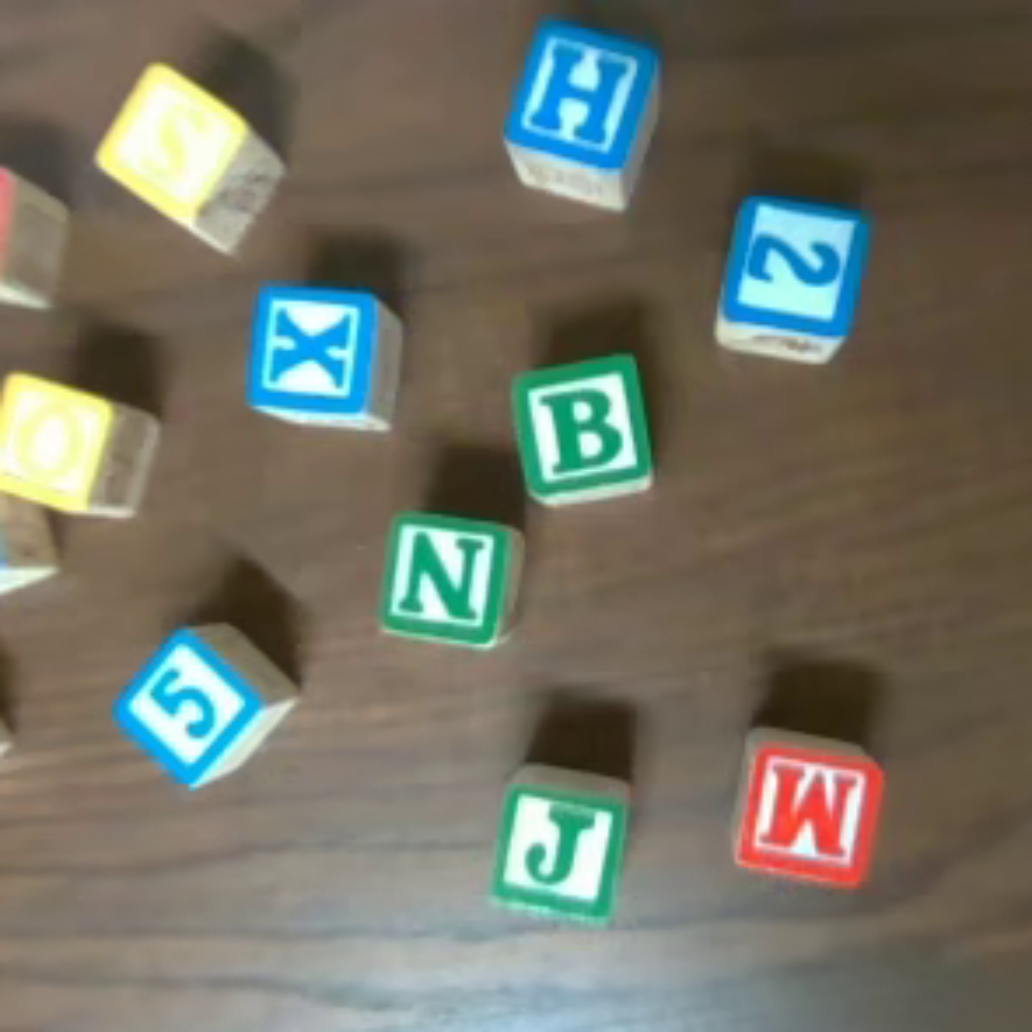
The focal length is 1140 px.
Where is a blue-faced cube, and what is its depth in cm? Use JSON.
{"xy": [582, 110], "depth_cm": 26.7}
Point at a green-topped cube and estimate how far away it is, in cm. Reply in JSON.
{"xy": [449, 561], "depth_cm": 27.6}
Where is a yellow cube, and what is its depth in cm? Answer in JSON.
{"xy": [71, 439], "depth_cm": 28.8}
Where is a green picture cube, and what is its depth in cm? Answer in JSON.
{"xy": [582, 414], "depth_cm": 27.1}
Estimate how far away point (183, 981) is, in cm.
32.2
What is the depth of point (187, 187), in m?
0.281
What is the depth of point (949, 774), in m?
0.292
